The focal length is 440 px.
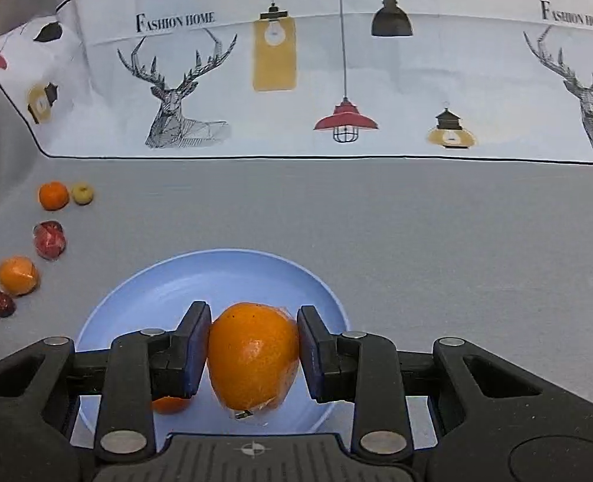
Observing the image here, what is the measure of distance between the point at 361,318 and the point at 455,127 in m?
0.329

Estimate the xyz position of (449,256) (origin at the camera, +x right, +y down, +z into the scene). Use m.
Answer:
(0.138, 0.015, 0.379)

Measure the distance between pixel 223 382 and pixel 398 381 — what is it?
63mm

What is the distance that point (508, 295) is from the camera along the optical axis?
0.337 m

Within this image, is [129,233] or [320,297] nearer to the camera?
[320,297]

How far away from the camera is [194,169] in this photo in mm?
522

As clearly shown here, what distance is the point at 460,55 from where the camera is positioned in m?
0.541

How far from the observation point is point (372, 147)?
527 millimetres

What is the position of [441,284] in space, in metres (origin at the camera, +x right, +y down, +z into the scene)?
(0.122, 0.037, 0.356)

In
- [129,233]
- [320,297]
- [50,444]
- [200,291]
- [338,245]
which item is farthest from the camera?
[129,233]

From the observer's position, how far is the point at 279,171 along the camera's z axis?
0.505 meters

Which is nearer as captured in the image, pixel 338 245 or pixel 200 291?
pixel 200 291

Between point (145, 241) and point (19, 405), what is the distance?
38.3 centimetres

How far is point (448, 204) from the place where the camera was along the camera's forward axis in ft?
1.430

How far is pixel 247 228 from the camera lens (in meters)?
0.433

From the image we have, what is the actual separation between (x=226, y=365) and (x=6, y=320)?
33.1 cm

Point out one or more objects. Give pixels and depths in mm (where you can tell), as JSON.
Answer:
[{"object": "dark red date", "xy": [0, 304], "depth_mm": 338}, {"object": "deer-print band", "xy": [377, 64]}, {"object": "grey bedspread", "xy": [495, 258], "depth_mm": 370}, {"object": "blue plate", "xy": [247, 273], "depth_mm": 364}]

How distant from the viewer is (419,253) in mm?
386
